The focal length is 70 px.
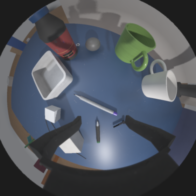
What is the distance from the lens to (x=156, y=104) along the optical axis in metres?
0.178

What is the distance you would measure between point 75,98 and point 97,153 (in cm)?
23.0

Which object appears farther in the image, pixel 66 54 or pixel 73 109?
pixel 73 109

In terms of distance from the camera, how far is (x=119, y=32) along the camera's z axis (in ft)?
0.994

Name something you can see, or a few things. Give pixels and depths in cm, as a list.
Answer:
- marker [98, 132]: 17.1 cm
- pen [96, 105]: 16.4 cm
- bolt [119, 123]: 17.3 cm
- mug [159, 83]: 9.8 cm
- cube [73, 144]: 12.5 cm
- tray [50, 76]: 15.7 cm

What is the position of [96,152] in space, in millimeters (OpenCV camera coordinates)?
(-7, 210, 196)

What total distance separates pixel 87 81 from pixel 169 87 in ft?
0.786

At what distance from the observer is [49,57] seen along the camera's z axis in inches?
5.21

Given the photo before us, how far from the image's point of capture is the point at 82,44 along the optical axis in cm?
15.0

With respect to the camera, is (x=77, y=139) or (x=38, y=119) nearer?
(x=77, y=139)

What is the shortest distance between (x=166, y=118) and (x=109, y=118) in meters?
0.311

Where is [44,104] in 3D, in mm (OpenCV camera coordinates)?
(-179, 22, 170)

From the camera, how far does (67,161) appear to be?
1.330 m

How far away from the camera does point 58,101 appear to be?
0.556 feet

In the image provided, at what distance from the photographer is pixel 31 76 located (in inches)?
6.11

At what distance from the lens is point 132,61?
0.444 ft

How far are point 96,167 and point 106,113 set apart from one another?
34.3 centimetres

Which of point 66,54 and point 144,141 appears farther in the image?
point 144,141
